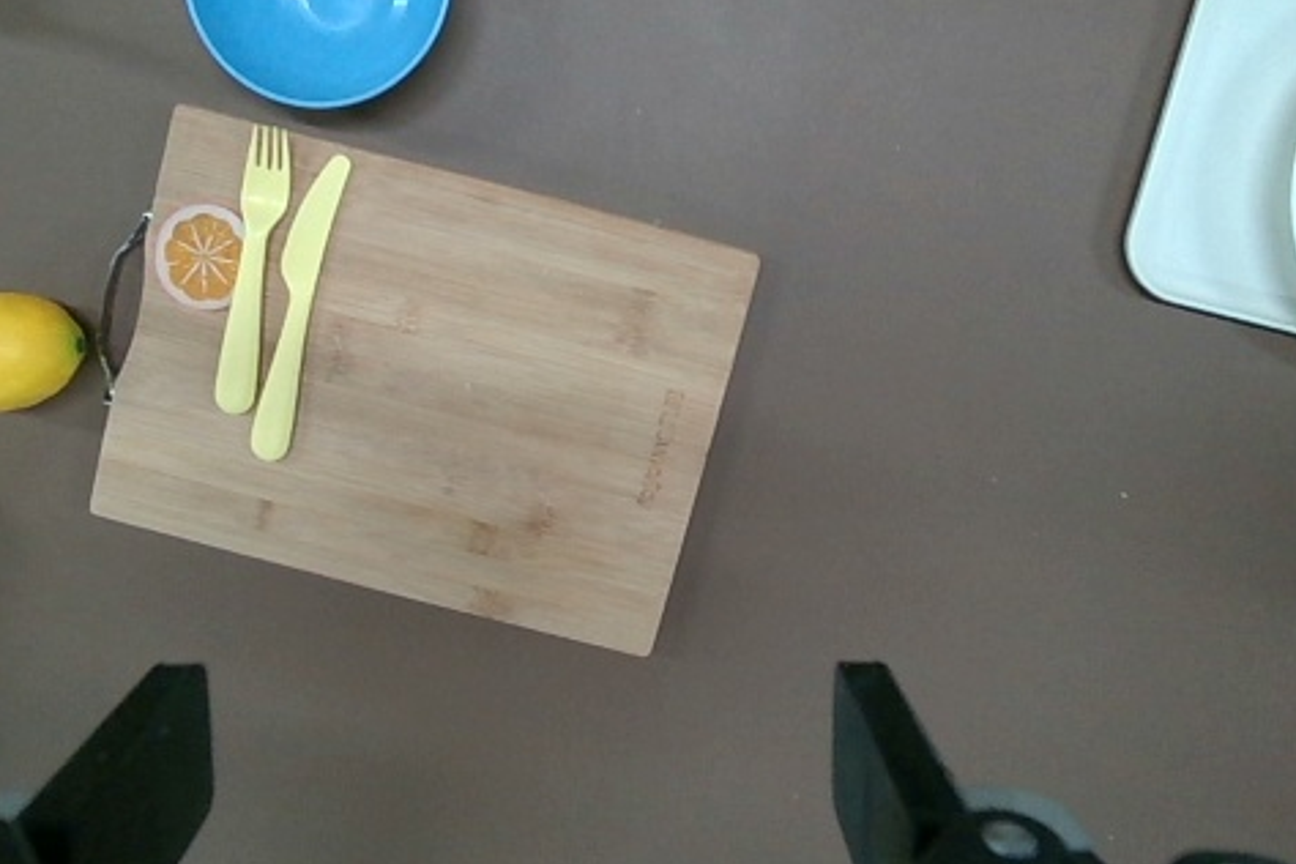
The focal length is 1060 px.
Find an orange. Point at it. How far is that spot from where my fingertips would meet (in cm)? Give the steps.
Where the fingertips would meet: at (524, 685), depth ≈ 16.4 cm
Orange: at (203, 233), depth ≈ 57.8 cm
Ahead = object depth − fingertip depth = 57.8 − 16.4 = 41.4 cm
Right of the fingertips ≈ -20.2 cm
Down from the fingertips ≈ -9.0 cm
Total distance = √(ahead² + right² + down²) = √(41.4² + (-20.2)² + (-9.0)²) = 46.9 cm
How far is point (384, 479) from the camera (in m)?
0.594
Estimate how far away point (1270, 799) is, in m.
0.614
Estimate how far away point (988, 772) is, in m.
0.616
